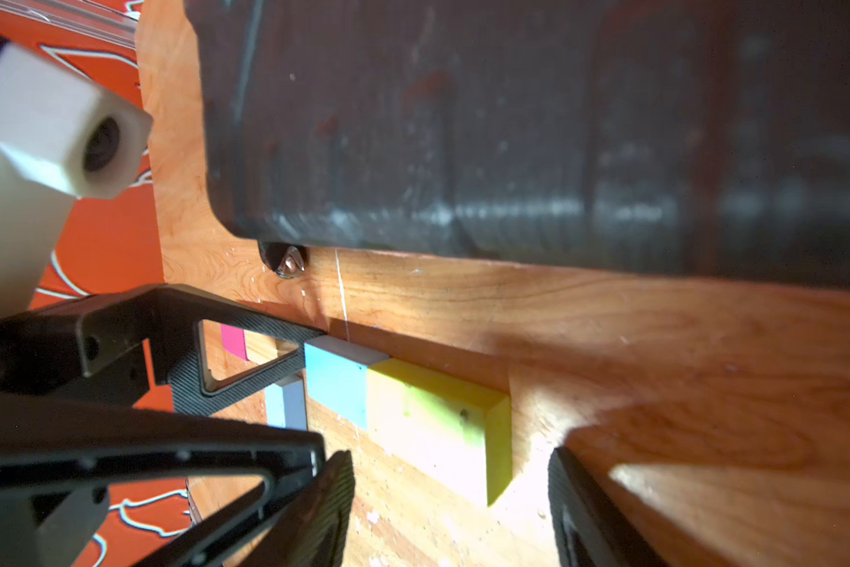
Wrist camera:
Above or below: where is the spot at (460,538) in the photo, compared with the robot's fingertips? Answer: Below.
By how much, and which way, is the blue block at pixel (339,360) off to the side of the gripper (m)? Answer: Left: 0.054 meters.
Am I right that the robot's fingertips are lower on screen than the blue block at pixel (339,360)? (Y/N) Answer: Y.
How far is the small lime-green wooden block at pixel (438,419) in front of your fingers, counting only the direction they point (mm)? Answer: Roughly 15 millimeters.
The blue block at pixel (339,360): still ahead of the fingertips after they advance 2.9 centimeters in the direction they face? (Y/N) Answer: Y.
